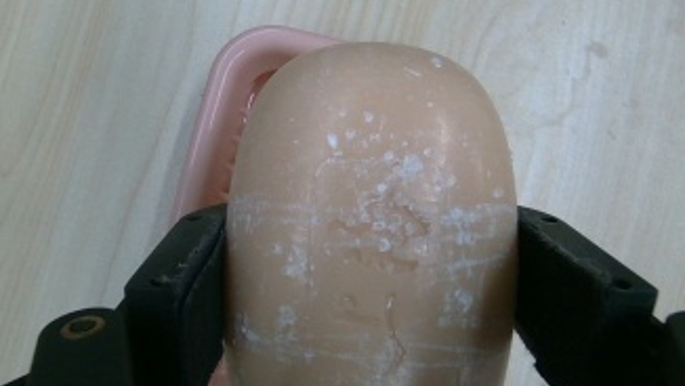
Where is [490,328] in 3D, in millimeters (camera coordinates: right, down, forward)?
(26, 24, 80)

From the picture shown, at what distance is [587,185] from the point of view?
175mm

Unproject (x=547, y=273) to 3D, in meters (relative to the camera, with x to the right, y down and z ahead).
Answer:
(0.036, 0.014, 0.081)

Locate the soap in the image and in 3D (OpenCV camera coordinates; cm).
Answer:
[370, 248], at (0.5, 0.9, 7.4)

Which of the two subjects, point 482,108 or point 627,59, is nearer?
point 482,108

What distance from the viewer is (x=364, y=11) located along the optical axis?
0.177m

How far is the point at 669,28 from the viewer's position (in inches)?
7.11

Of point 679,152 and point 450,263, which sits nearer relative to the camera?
point 450,263

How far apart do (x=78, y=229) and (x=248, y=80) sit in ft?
0.287

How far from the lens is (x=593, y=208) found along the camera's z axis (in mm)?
175

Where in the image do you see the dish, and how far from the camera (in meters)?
(215, 114), 0.142 meters

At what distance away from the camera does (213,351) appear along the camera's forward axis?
7.9 cm

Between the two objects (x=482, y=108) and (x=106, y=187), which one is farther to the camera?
(x=106, y=187)

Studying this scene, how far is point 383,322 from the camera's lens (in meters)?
0.074

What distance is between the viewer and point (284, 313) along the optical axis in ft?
0.247

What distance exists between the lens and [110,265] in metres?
0.166

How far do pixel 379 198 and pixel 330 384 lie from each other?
0.032 metres

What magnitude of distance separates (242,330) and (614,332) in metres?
0.059
